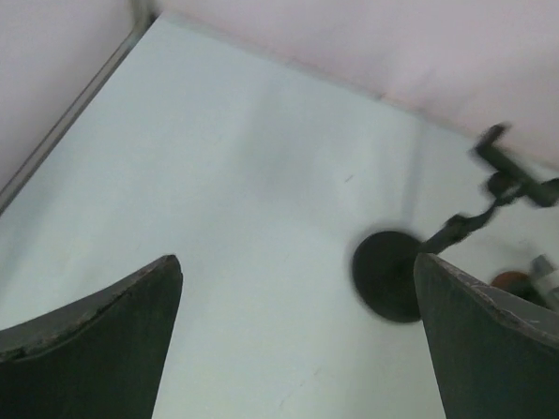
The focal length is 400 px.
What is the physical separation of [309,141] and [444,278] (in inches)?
17.51

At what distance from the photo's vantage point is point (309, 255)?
1.542 feet

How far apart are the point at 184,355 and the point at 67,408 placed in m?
0.34

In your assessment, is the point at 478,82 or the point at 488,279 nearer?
the point at 488,279

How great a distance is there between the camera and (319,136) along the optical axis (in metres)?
0.55

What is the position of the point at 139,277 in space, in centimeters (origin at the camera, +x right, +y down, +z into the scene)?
(-4.1, 2.0, 12.0)

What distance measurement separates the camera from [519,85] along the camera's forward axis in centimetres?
51.7

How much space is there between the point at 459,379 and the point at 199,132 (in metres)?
0.47

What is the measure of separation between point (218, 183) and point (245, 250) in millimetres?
93

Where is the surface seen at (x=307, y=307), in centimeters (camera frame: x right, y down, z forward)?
(3.1, 10.9, 44.2)

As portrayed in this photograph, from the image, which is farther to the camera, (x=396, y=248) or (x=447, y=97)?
(x=447, y=97)

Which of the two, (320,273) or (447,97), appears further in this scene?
(447,97)

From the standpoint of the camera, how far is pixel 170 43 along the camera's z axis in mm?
589

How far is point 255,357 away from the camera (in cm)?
41.0

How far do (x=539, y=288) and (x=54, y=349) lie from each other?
0.53 metres

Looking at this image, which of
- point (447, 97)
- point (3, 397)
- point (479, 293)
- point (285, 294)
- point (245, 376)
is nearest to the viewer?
point (3, 397)

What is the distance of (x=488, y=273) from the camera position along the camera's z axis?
49.6cm

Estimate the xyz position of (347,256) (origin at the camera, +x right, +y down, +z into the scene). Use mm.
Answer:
(81, 56, 476)

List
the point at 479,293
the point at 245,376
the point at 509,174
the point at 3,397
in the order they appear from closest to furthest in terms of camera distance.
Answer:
the point at 3,397
the point at 479,293
the point at 509,174
the point at 245,376

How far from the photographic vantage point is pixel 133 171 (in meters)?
0.49

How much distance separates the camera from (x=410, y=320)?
0.45 metres

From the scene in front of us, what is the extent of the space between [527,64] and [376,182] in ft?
0.78

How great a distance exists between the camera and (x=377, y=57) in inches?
21.88
